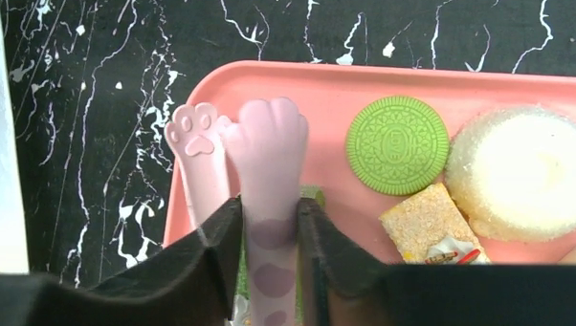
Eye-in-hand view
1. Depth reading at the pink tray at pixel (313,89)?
0.201 metres
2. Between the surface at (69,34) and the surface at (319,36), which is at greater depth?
the surface at (69,34)
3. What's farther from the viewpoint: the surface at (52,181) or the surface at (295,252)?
the surface at (52,181)
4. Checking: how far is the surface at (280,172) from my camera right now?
0.135 metres
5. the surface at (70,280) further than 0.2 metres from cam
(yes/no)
yes
